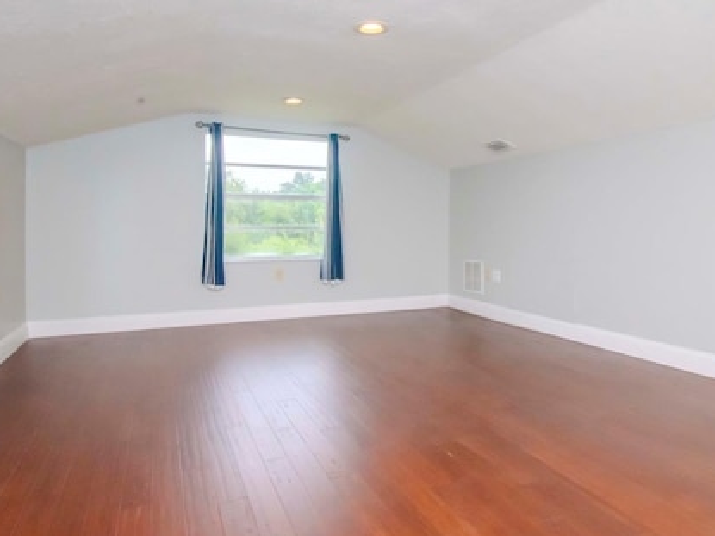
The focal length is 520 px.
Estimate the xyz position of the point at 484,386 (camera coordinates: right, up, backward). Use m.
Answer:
(0.79, -0.72, -3.23)

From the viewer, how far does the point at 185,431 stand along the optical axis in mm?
2615

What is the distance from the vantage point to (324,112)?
4.83 meters

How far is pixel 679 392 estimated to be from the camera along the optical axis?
3.06m

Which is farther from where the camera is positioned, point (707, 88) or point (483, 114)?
point (483, 114)

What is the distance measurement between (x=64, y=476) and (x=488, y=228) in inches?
170

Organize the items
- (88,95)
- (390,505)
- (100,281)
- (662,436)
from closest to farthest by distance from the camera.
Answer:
(390,505) → (662,436) → (88,95) → (100,281)

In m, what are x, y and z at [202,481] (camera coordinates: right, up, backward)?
(-0.59, -0.82, -2.12)

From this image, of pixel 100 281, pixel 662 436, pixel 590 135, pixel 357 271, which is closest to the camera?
pixel 662 436

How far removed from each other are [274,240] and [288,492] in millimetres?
3711

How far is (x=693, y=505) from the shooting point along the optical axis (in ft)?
6.11

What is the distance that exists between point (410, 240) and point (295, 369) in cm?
278

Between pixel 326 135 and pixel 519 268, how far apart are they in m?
2.43

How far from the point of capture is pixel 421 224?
6.05 meters

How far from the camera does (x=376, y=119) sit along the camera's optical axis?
5.05 meters

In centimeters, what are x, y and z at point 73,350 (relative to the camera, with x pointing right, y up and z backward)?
(-221, -63, -424)

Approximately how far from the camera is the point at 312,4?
7.49 feet

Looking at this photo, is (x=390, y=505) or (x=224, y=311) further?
(x=224, y=311)

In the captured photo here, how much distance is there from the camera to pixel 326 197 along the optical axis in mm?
5537

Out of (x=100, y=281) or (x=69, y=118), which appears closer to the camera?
(x=69, y=118)

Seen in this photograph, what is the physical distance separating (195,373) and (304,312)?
2.07m

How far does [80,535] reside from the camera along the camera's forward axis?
1784 mm

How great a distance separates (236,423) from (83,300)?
2858 millimetres
